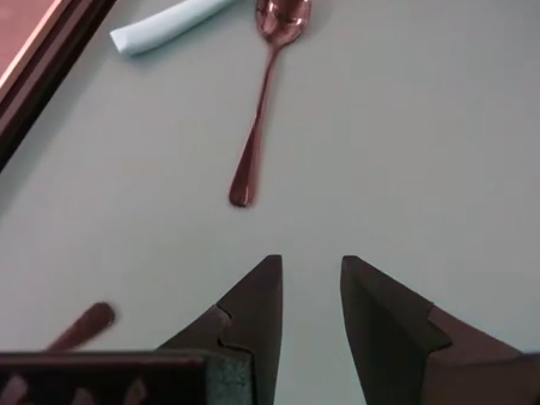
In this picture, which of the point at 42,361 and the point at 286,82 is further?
the point at 286,82

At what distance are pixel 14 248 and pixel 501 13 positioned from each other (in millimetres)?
372

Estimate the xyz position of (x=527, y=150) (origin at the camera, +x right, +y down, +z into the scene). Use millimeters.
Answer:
(173, -35, 255)

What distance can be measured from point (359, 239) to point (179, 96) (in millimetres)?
156

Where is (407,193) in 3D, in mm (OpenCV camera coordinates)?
(90, -6, 252)

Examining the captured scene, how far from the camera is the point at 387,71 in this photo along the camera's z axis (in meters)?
0.27

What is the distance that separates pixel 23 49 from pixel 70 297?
0.549ft

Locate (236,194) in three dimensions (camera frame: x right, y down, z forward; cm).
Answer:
(-2.2, -0.5, 25.6)

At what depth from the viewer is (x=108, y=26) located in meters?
0.28

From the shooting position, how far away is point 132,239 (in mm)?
253

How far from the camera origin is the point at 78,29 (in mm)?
270

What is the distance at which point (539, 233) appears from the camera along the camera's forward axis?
24.5cm

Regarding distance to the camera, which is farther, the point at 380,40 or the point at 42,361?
the point at 380,40

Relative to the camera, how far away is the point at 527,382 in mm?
38

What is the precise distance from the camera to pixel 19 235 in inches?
10.06

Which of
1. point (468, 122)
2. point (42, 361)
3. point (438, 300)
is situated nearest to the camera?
point (42, 361)

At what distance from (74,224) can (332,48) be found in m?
0.21

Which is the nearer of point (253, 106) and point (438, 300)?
point (438, 300)

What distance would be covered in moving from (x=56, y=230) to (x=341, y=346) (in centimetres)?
19.7

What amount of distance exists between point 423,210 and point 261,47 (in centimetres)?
15.8

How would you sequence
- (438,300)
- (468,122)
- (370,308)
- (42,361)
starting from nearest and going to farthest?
(42,361)
(370,308)
(438,300)
(468,122)

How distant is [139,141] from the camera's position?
0.27m

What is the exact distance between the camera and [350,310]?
0.10 m
